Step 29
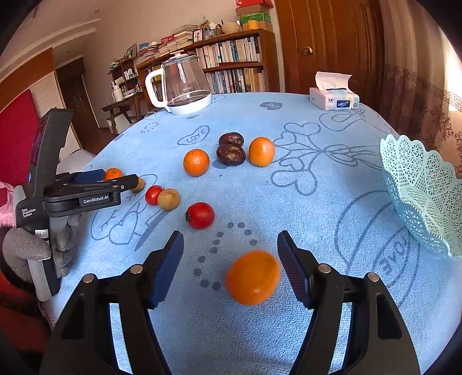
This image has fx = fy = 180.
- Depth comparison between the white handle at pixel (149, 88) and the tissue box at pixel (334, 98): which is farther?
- Farther: the white handle
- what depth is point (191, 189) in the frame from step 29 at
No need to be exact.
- It's about 238 mm away.
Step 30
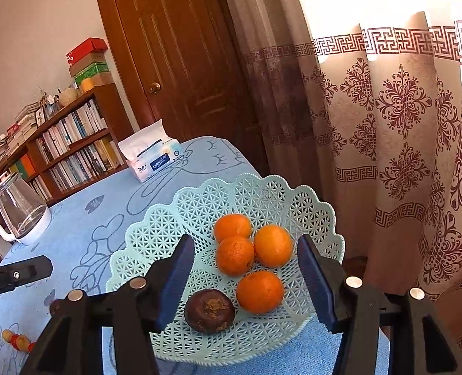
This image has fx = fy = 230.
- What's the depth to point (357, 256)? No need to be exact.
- The camera is 789 mm from point (357, 256).
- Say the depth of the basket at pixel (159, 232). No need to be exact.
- Estimated at 255 mm.
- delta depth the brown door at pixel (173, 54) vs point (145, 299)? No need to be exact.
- Just about 1099 mm.
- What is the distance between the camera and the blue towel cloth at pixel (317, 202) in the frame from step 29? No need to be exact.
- 186 mm.
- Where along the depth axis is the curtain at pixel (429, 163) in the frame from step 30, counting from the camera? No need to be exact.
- Its depth is about 343 mm.
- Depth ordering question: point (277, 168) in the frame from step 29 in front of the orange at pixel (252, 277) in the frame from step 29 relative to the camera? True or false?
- False
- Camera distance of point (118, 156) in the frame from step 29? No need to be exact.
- 359 mm from the camera.
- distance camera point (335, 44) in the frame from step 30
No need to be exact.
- The depth is 446 mm.
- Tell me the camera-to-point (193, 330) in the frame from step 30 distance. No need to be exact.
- About 164 mm from the camera.
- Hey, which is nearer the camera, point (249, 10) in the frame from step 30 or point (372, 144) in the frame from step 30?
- Pretty sure it's point (372, 144) in the frame from step 30.
